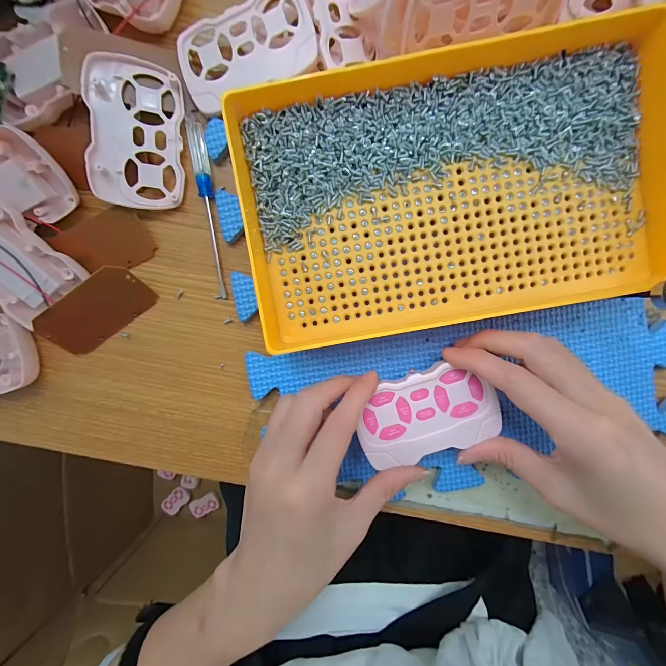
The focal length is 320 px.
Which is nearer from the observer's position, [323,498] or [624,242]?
[323,498]

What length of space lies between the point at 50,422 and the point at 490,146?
14.01 inches

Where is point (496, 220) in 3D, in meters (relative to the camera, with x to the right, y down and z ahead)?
(0.103, -0.070, 0.198)

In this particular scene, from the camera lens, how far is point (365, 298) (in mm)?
206

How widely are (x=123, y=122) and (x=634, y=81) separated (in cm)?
31.0

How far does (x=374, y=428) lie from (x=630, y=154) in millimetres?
228

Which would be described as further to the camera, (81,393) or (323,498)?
(81,393)

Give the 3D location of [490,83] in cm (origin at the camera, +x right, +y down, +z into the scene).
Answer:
(9.3, -14.7, 18.5)

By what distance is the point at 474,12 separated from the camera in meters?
0.171

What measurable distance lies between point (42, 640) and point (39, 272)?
0.810 metres

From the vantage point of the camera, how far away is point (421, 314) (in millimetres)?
205

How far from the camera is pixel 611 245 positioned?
0.649ft

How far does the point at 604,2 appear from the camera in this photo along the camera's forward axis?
0.188m

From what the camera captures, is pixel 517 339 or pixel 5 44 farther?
pixel 5 44

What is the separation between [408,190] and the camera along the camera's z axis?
199 millimetres

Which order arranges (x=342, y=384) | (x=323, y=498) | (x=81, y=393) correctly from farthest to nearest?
(x=81, y=393) → (x=342, y=384) → (x=323, y=498)

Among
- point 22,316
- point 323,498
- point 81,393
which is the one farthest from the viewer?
point 81,393

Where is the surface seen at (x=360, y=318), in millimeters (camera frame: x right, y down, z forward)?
(18, -9, 207)

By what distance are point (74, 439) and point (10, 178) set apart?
17.9 cm

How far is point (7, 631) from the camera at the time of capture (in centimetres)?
59.7

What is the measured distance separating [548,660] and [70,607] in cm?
89.3

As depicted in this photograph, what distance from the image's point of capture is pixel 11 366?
0.232m

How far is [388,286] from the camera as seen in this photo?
0.673 ft
